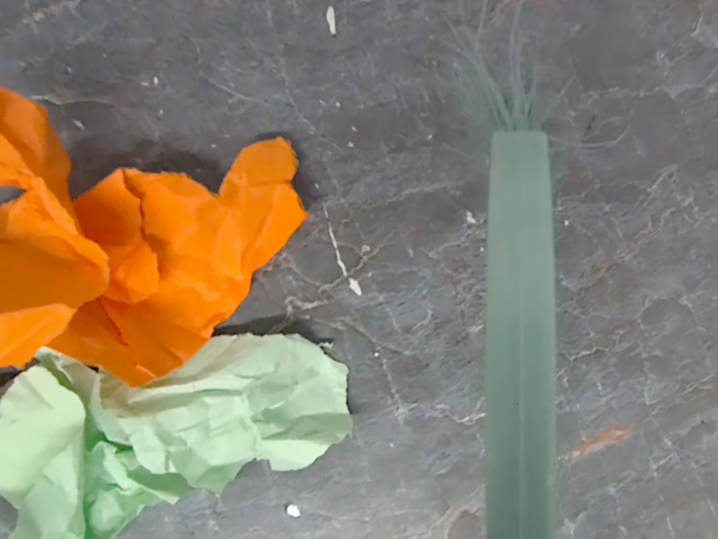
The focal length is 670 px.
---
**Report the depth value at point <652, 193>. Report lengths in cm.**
~24.6 centimetres.

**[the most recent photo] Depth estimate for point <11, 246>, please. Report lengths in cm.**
~23.7 centimetres.

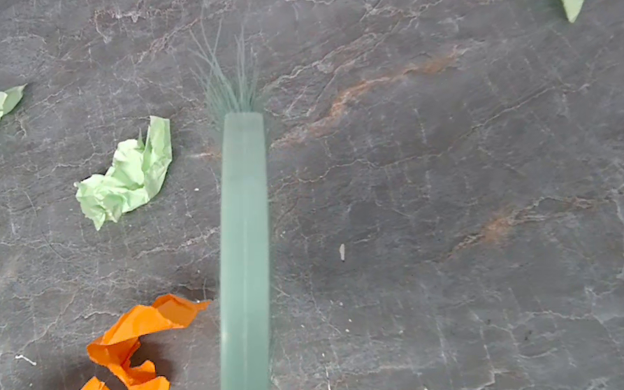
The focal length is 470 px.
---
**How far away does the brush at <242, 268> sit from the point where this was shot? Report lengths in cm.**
~8.9 centimetres.

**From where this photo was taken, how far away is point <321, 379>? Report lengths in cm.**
~25.9 centimetres.

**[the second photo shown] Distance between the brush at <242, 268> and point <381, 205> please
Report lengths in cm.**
~20.3 centimetres.

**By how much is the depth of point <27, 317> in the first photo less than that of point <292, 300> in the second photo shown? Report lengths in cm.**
5.8 centimetres.

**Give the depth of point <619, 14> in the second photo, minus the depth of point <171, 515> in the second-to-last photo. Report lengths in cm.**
6.0 centimetres.

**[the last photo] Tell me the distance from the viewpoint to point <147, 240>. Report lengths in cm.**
~28.5 centimetres.

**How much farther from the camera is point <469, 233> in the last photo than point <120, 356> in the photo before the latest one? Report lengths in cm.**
5.1 centimetres.

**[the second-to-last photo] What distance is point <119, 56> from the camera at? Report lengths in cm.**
~25.2 centimetres.

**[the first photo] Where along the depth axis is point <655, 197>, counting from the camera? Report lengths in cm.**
~24.6 centimetres.

